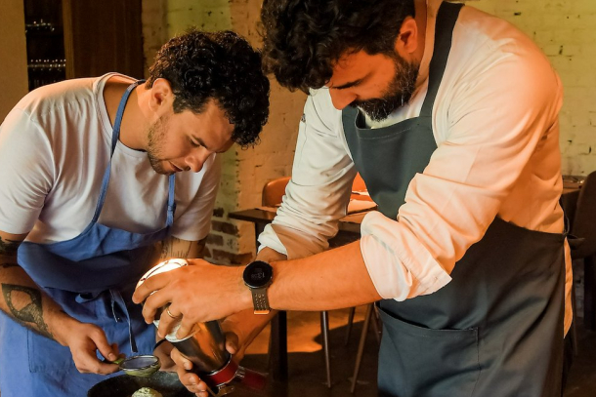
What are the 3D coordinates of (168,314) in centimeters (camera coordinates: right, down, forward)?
(-23, 21, 153)

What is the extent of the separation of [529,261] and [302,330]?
3.43 m

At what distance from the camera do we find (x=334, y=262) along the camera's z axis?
1.43 m

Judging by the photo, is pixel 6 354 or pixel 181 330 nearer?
pixel 181 330

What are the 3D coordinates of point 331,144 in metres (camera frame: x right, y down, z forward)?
(0.07, -0.12, 1.86)

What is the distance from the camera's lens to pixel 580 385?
13.4ft

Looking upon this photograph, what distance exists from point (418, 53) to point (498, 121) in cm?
25

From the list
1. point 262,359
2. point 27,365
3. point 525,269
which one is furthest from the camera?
point 262,359

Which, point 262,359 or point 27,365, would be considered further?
point 262,359

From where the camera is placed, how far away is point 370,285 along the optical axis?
4.58 ft

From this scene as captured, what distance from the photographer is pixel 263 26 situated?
1.44m

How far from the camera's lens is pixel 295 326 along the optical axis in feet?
16.7

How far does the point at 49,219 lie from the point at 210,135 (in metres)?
0.47

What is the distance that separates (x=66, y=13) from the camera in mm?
4977

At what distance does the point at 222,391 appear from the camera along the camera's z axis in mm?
1626

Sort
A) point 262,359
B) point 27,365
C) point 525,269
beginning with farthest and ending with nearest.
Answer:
point 262,359, point 27,365, point 525,269

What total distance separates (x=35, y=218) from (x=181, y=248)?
402 millimetres

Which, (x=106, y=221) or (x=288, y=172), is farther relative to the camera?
(x=288, y=172)

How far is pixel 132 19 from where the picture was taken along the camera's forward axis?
5.24 meters

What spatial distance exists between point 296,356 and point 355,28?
11.1 feet

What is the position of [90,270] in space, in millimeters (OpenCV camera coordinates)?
(-505, 176, 2095)

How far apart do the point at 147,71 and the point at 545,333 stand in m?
4.06

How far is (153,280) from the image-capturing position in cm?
156
